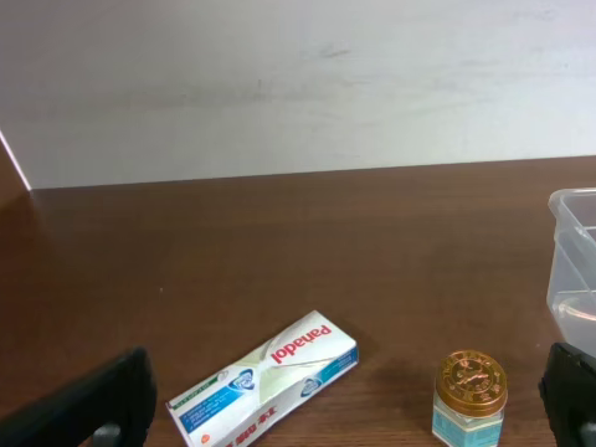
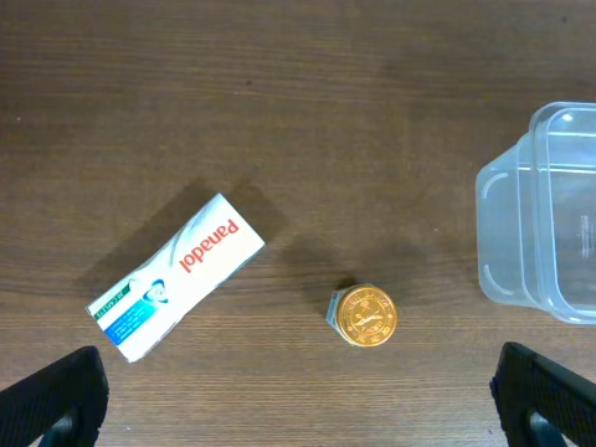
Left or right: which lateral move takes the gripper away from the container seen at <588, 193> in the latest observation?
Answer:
Left.
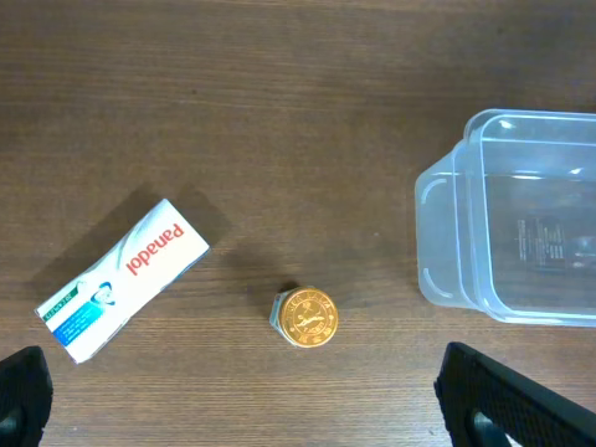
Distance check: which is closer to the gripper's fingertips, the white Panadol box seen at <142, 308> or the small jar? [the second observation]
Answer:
The small jar.
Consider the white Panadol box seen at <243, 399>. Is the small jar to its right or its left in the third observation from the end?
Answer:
Right.
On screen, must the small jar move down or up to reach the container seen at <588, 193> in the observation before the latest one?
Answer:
Up.
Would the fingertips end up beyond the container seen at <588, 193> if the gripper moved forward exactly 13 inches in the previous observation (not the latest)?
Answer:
Yes.
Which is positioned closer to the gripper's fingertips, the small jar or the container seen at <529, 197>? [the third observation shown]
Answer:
The small jar.
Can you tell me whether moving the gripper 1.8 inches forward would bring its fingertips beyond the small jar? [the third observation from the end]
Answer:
No.
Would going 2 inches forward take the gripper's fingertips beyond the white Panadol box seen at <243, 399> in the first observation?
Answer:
No.
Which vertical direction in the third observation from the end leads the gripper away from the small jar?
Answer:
Up.
